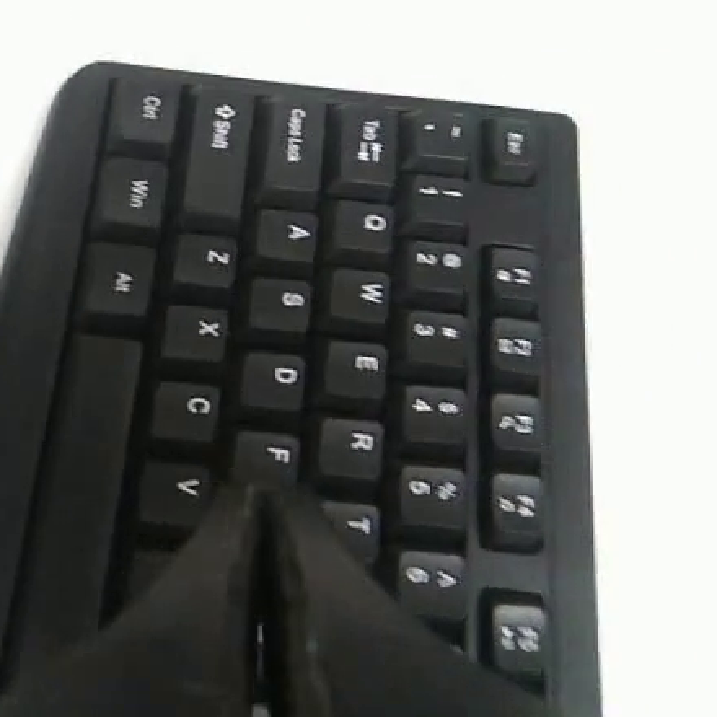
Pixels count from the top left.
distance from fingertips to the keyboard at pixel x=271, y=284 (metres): 0.087
